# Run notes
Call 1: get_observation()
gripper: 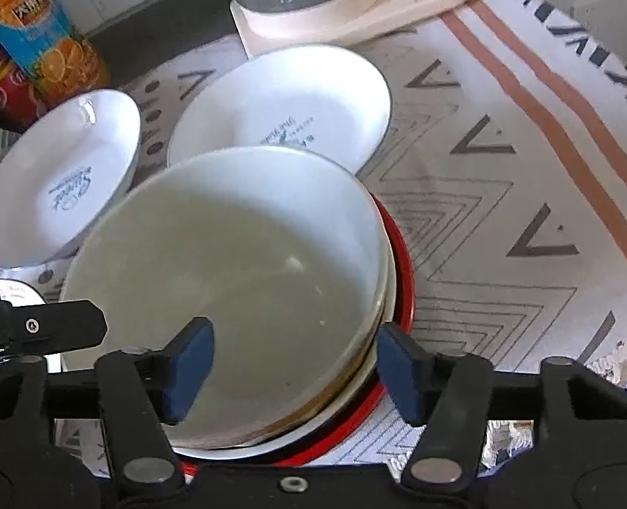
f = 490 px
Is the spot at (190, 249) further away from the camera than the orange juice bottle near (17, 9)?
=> No
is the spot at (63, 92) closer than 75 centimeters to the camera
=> Yes
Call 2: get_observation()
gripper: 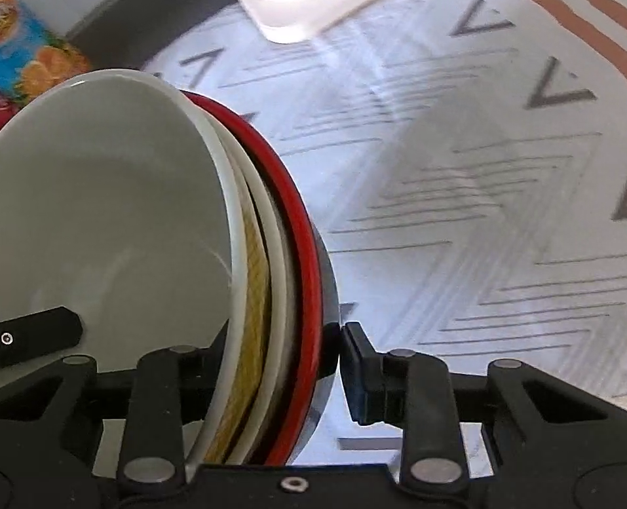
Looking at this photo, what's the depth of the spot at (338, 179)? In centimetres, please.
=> 30.0 centimeters
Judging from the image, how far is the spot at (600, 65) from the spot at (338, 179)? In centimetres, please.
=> 18.6 centimeters
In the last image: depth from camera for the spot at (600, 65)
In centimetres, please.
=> 25.0 centimeters
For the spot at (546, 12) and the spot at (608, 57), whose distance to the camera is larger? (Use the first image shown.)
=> The spot at (546, 12)
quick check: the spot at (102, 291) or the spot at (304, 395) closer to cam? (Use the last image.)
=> The spot at (304, 395)
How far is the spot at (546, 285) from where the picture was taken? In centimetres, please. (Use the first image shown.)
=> 26.5 centimeters
